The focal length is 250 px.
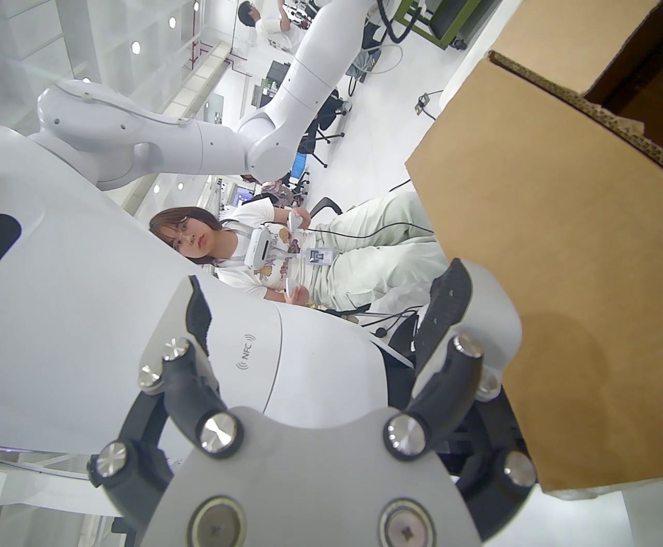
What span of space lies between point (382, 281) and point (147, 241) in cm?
65.3

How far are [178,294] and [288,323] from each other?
0.239 m

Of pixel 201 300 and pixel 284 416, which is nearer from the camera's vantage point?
pixel 201 300

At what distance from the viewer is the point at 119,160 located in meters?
0.344

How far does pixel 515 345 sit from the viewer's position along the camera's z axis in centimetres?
7.3

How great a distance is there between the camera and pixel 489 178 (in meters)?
0.174

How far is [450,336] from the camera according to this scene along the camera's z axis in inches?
3.10

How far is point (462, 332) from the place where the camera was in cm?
7.7

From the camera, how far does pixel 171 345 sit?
7.7 cm

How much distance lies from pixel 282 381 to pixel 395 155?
6.406ft

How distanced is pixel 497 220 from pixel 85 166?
1.494 ft

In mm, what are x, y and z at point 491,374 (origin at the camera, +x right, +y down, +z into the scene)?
(55, 35, 75)

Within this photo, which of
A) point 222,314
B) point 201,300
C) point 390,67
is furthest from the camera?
point 390,67

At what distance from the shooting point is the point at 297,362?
11.66 inches

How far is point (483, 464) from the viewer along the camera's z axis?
0.062 meters

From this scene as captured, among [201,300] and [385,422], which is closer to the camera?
[385,422]

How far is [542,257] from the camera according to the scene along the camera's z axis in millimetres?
132

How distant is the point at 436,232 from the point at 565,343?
0.396 feet

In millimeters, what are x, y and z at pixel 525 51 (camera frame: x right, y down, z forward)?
(160, -165, 168)

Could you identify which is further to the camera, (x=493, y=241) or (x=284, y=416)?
(x=284, y=416)

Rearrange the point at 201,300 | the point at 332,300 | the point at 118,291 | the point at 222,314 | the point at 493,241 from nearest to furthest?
the point at 201,300, the point at 493,241, the point at 118,291, the point at 222,314, the point at 332,300

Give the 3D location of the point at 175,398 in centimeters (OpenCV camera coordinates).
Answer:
(-3.9, 3.7, 6.5)

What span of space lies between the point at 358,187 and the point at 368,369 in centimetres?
223.2
